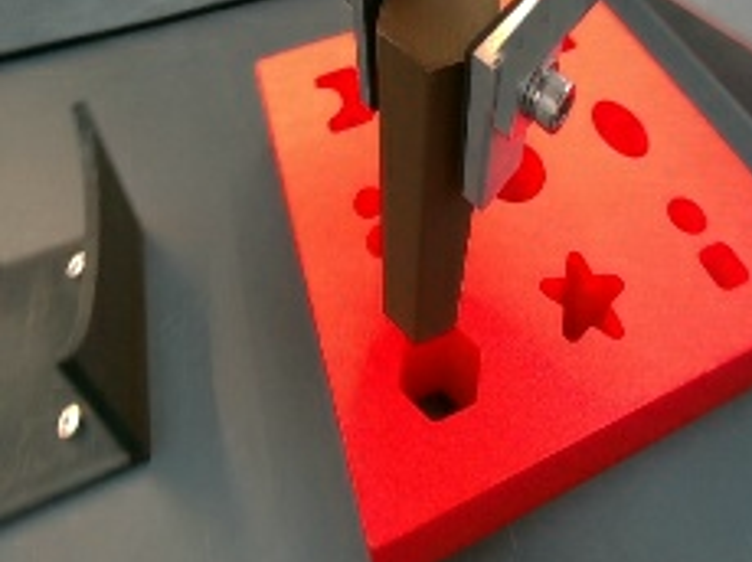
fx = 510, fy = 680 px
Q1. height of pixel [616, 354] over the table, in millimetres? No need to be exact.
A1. 48

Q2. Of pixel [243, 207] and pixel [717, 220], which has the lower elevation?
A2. pixel [243, 207]

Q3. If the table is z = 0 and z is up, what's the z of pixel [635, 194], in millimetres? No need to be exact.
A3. 48

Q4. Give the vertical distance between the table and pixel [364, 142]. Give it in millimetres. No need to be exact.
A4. 49

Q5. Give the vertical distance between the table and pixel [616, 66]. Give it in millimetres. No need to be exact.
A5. 49

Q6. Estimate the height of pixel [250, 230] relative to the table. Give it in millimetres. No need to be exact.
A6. 0

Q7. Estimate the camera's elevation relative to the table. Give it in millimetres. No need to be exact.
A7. 236

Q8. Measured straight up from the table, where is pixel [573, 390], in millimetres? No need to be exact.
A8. 48

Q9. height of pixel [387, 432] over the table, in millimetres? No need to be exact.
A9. 49

